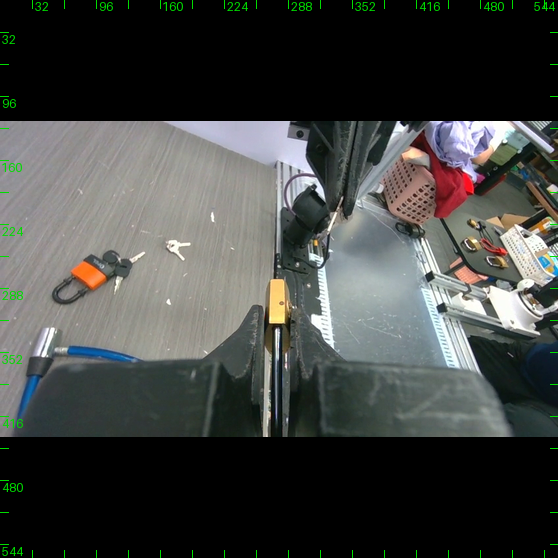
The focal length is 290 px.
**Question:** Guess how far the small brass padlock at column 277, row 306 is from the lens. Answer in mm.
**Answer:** 129 mm

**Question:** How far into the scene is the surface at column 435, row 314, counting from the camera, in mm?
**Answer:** 786 mm

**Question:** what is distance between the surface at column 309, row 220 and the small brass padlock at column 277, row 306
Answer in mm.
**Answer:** 492 mm

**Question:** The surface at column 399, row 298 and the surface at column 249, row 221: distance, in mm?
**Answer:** 444 mm

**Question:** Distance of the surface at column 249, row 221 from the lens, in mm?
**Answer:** 672 mm

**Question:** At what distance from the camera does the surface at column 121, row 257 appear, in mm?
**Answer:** 488 mm

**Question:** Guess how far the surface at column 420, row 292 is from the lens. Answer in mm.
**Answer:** 814 mm

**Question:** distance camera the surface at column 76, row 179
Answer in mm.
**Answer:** 532 mm

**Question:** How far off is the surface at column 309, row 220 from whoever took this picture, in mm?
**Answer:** 597 mm

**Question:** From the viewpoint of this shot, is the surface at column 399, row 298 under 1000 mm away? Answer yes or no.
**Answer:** Yes

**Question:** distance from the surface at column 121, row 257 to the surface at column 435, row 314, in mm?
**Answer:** 780 mm

